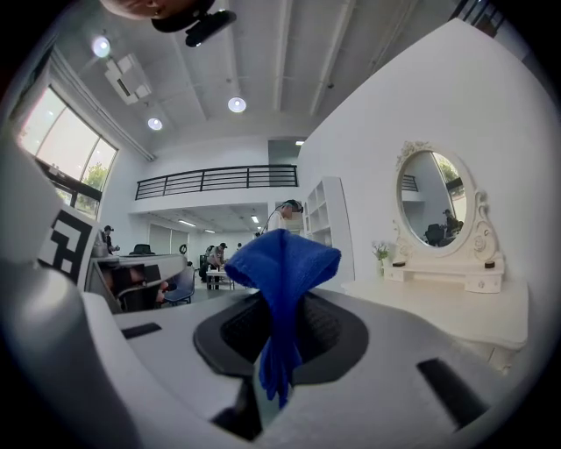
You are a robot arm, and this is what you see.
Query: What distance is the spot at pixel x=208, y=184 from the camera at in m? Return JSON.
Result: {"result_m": 3.84}
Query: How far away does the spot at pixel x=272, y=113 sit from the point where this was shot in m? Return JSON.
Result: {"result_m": 4.36}
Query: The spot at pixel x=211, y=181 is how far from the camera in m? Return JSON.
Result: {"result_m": 3.90}
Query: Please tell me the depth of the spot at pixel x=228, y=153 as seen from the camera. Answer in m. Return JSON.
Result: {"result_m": 4.21}
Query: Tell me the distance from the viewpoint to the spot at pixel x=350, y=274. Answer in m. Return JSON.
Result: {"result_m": 1.36}
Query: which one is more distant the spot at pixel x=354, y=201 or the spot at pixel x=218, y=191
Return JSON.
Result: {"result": "spot at pixel x=218, y=191"}
